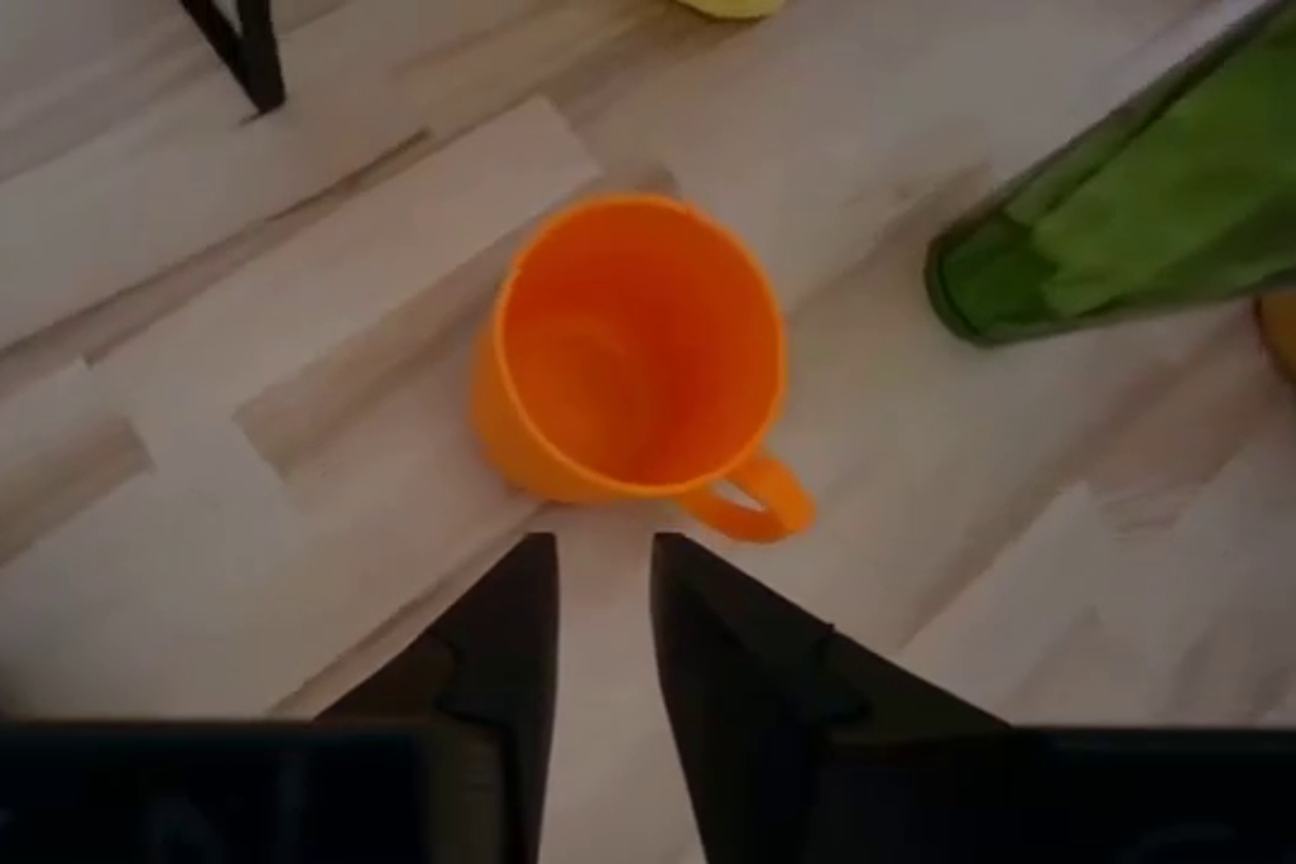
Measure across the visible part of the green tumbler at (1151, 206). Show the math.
Actual span: about 6.9 cm
Edges: (1096, 126), (1214, 298)
Span in the image = sqrt((1214 - 1096)^2 + (298 - 126)^2) = 209 px
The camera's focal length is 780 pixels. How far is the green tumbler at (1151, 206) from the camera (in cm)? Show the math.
Depth = focal length * actual span / span in the image = 780 * 6.9 / 209 = 25.8 cm
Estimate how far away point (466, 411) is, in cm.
29.6
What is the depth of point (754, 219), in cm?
33.3
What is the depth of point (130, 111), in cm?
28.5
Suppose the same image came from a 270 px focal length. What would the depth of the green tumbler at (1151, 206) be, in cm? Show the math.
Depth = focal length * actual span / span in the image = 270 * 6.9 / 209 = 8.9 cm
